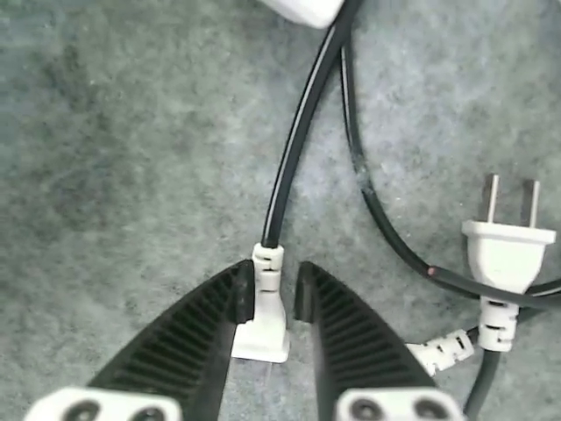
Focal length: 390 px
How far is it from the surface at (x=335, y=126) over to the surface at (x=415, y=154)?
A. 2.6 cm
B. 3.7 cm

A

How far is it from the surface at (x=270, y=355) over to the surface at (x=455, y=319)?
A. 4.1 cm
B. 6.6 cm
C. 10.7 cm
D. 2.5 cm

B

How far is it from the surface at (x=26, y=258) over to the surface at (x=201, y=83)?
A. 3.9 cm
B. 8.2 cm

B

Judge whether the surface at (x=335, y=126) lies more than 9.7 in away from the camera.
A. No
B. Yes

A

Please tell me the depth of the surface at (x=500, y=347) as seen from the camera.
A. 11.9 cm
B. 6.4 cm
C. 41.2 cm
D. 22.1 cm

A

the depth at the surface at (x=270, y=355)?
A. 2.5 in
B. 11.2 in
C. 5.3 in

C

